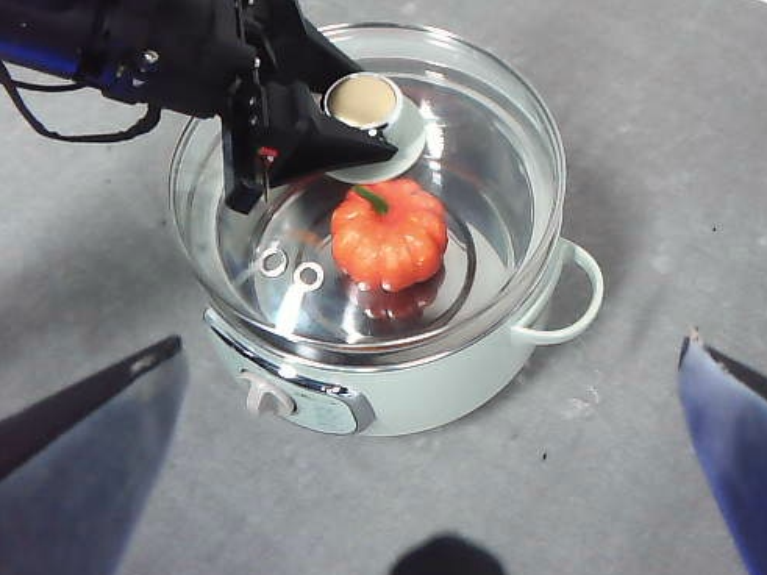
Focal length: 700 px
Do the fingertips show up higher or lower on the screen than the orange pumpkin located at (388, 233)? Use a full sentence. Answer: In the image, the fingertips appear lower than the orange pumpkin located at (388, 233).
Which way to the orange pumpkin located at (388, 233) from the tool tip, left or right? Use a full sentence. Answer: From the hand's current position, the orange pumpkin located at (388, 233) is to the left.
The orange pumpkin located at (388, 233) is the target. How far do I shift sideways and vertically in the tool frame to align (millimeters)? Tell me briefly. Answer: Move 30 mm to the left and 102 mm down.
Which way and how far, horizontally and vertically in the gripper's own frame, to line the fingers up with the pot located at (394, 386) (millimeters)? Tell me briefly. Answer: You'd move 23 mm to the left and 158 mm down.
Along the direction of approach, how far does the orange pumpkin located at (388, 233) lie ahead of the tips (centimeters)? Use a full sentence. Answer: Projected onto the approach axis, the distance from the fingertips to the orange pumpkin located at (388, 233) comes to 30.9 cm.
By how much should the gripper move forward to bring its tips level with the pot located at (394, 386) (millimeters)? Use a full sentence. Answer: The remaining forward travel before the fingers are even with the pot located at (394, 386) is 219 mm.
